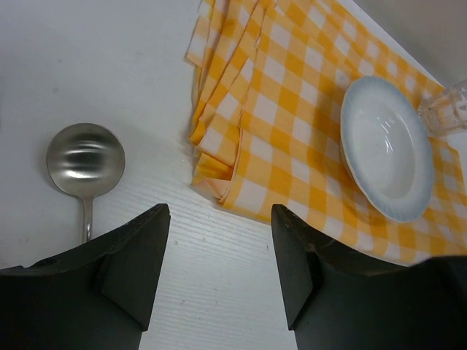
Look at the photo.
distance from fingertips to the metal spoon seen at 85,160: 10.4 centimetres.
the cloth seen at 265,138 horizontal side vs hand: Right.
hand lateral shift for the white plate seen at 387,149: Right: 20.8 centimetres.
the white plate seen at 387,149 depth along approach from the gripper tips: 18.6 centimetres.
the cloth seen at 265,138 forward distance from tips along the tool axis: 12.7 centimetres.
